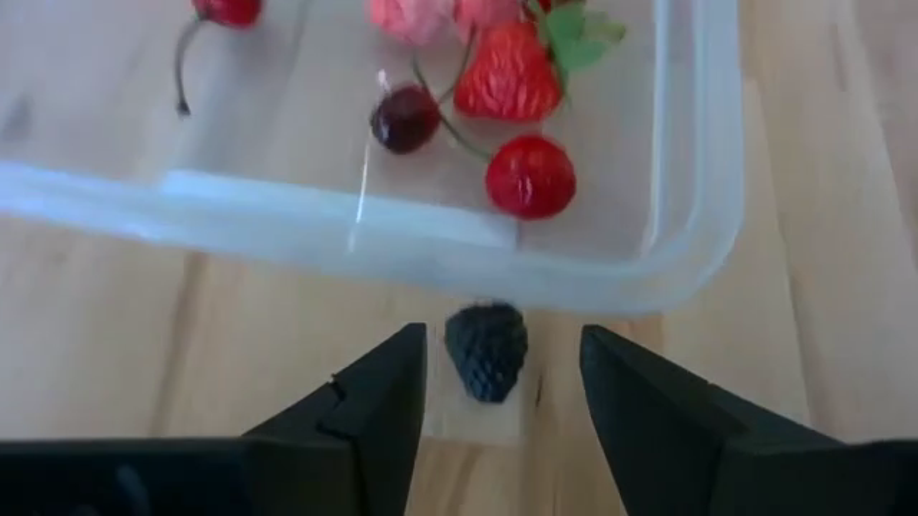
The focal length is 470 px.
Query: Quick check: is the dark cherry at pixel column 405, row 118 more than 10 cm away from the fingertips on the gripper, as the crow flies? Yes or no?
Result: No.
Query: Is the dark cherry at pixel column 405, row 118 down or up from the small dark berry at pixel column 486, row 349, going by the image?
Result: Up.
